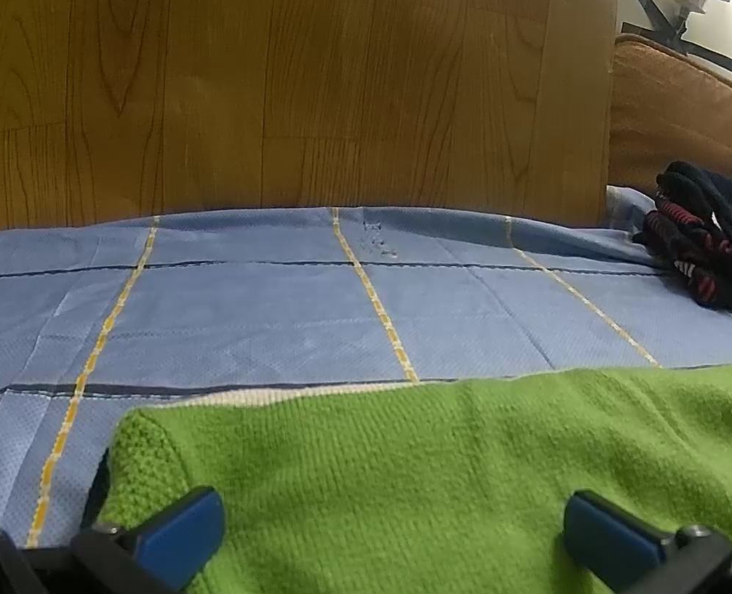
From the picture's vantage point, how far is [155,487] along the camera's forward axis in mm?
128

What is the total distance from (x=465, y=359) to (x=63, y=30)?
0.424m

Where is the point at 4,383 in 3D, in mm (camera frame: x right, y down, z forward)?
(-177, 36, 219)

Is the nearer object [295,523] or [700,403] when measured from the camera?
[295,523]

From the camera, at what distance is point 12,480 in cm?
16.5

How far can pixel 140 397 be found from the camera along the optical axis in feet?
0.727

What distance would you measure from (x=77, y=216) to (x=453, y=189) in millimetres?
353

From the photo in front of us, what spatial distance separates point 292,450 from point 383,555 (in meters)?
0.040

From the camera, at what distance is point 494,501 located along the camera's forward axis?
0.474 feet

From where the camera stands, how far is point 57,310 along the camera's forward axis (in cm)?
28.9

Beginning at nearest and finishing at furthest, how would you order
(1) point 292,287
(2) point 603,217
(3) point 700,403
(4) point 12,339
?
(3) point 700,403
(4) point 12,339
(1) point 292,287
(2) point 603,217

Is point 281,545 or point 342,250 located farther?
point 342,250

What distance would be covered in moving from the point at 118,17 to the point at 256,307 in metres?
0.299

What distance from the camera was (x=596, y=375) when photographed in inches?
7.49

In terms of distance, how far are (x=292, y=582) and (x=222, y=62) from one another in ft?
1.391

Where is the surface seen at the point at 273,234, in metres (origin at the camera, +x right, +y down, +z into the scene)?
(-0.075, -0.051, 0.432)

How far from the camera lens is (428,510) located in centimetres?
14.1

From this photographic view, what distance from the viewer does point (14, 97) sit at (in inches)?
14.92

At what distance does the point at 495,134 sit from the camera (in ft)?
1.666

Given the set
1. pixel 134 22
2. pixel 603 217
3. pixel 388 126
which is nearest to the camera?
pixel 134 22

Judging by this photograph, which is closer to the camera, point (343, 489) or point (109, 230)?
point (343, 489)

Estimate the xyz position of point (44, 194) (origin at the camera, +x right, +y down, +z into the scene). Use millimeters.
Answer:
(-285, -99, 416)

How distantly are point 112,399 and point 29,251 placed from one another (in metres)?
0.223
